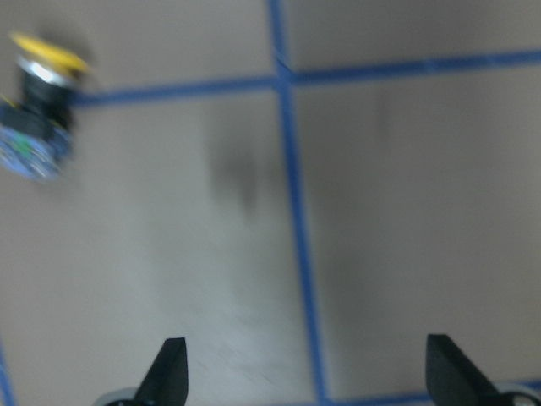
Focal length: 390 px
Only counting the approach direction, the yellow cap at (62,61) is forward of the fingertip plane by 9.0 cm.
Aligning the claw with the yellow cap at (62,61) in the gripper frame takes 14.0 cm left and 13.4 cm up.
